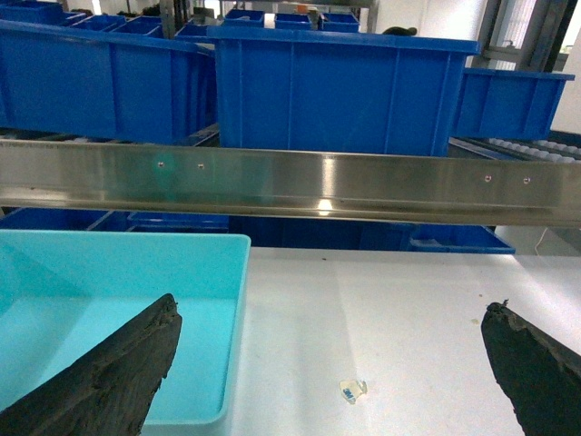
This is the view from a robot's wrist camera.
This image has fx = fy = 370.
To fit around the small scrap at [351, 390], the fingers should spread 2.7 cm.
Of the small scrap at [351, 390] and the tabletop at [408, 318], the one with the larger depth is the tabletop.
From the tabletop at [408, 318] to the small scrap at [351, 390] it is 14.5 cm.
